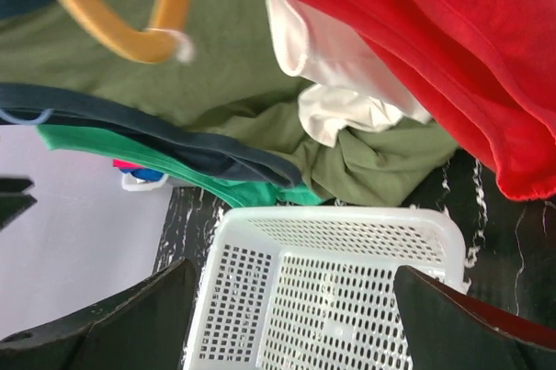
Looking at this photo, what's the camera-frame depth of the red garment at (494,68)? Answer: 192 millimeters
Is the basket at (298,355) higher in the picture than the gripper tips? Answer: No
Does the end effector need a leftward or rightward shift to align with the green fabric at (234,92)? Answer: Left
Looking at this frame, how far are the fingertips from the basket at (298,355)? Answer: 375 millimeters
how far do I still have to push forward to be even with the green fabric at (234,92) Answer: 205 millimeters
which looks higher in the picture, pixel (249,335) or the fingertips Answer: The fingertips
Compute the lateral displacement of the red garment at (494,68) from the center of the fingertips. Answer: 110 millimeters to the right
